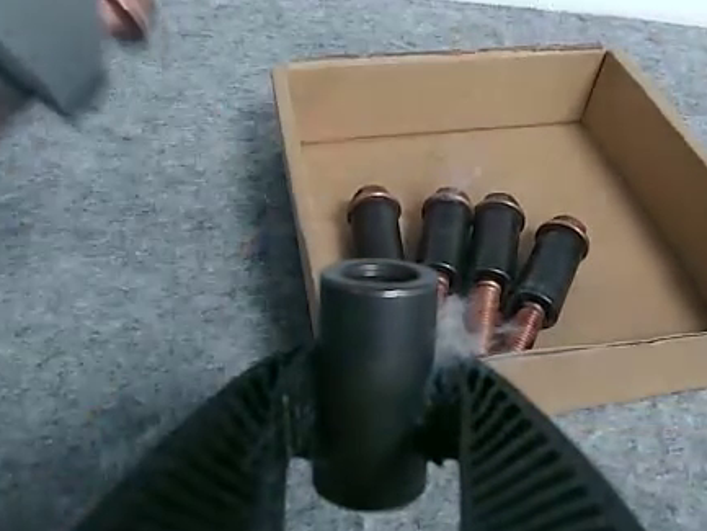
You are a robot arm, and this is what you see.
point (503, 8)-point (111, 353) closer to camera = point (111, 353)
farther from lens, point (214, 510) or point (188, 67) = point (188, 67)
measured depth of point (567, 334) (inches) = 10
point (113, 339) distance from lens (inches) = 10
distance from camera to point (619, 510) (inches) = 3
